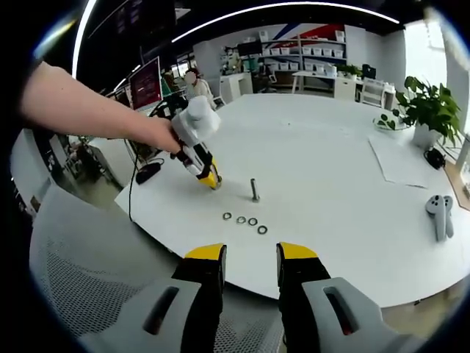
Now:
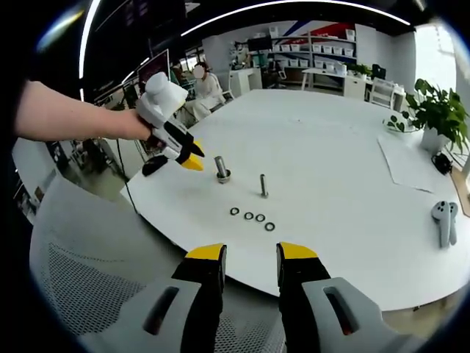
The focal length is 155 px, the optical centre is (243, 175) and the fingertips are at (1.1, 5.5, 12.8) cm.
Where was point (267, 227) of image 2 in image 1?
[260, 230]
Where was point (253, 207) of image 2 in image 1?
[245, 211]
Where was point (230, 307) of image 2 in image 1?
[226, 310]
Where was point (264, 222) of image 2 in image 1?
[256, 225]
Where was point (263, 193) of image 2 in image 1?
[254, 197]
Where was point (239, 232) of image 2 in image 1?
[232, 236]
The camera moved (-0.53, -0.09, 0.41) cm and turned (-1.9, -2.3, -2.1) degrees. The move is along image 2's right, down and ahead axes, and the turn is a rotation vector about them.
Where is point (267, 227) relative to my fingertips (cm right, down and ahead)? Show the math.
In image 1: (260, 230)
Lens distortion: small
With the camera's turn undone = (260, 230) rotated by (1.9, 2.3, 2.1) degrees = (264, 225)
Shift in x = 264 - 267 = -3 px, too small to triangulate
Depth ≈ 27.7 cm
Right of the camera ≈ 4.4 cm
Down from the camera ≈ 9.7 cm
From the fingertips = (right, down, depth) - fingertips = (4.4, 9.7, 27.7) - (1.1, 5.5, 12.8) = (3.3, 4.2, 14.9) cm
Between the fingers? no
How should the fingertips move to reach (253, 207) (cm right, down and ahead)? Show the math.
In image 1: (245, 211)
Lens distortion: small
With the camera's turn undone = (245, 211) rotated by (1.9, 2.3, 2.1) degrees = (250, 206)
Shift in x = 250 - 253 = -3 px, too small to triangulate
Depth ≈ 31.7 cm
Right of the camera = (x - centre x) × depth / focal length = (253 - 243) × 31.7 / 155 = 2.0 cm
Down from the camera = (y - centre y) × depth / focal length = (207 - 175) × 31.7 / 155 = 6.5 cm
From the fingertips = (right, down, depth) - fingertips = (2.0, 6.5, 31.7) - (1.1, 5.5, 12.8) = (0.9, 1.0, 18.9) cm
Between the fingers? no
